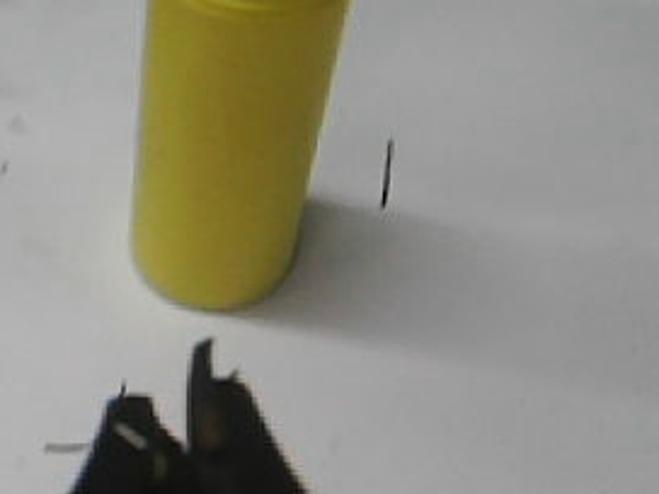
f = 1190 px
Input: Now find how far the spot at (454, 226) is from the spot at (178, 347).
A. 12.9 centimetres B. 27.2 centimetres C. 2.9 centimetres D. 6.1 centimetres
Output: A
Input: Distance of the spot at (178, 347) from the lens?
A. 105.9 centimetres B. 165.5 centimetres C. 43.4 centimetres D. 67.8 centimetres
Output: C
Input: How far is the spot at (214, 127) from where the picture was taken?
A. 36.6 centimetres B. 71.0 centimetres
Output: A
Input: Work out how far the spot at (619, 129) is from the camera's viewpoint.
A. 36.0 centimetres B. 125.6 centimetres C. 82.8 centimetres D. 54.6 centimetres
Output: D
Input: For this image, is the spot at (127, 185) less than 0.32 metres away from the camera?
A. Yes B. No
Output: B
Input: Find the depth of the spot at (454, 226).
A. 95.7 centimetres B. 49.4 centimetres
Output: B
